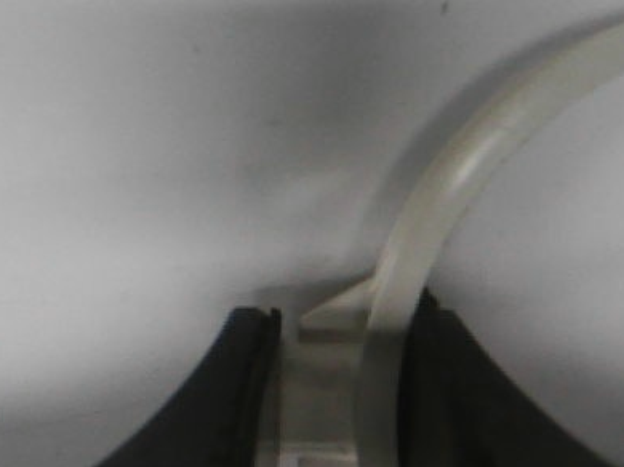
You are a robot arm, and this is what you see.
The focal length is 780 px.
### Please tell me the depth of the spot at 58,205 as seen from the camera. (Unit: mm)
The depth at the spot at 58,205 is 130mm.

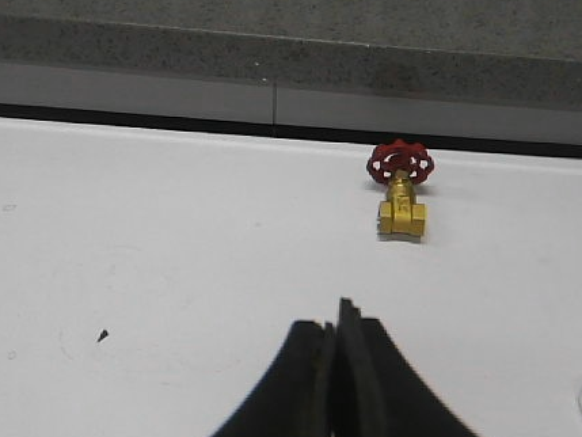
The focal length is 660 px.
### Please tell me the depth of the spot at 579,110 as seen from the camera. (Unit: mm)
The depth at the spot at 579,110 is 541mm.

